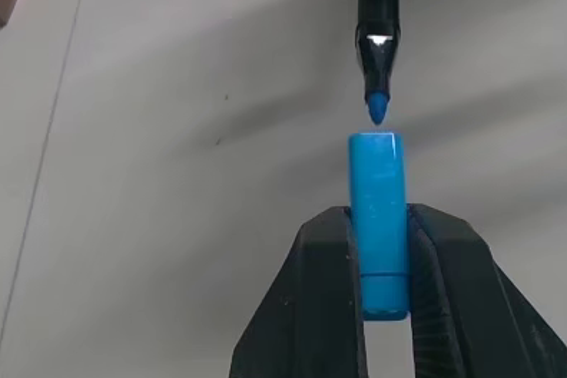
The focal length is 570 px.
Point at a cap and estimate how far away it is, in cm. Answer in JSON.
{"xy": [375, 219], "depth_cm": 9.6}
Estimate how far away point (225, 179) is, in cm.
21.8
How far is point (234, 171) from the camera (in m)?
0.22
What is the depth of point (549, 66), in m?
0.19
